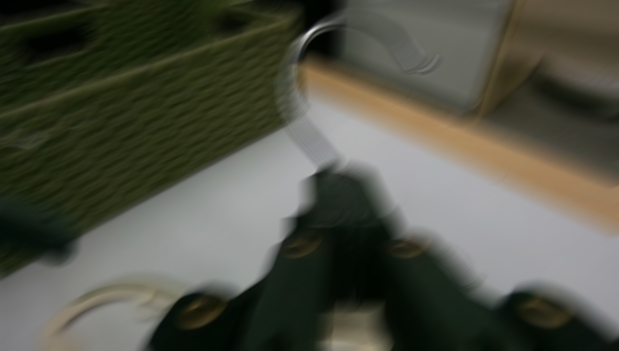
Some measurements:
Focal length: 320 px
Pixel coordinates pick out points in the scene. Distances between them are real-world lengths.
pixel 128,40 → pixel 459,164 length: 466 millimeters
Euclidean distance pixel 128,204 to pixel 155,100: 103 millimeters
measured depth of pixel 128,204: 298 millimeters
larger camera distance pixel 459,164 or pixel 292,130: pixel 292,130
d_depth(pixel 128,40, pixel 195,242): 178 millimeters
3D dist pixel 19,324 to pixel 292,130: 291 millimeters
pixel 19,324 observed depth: 226 millimeters
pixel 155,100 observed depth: 270 millimeters
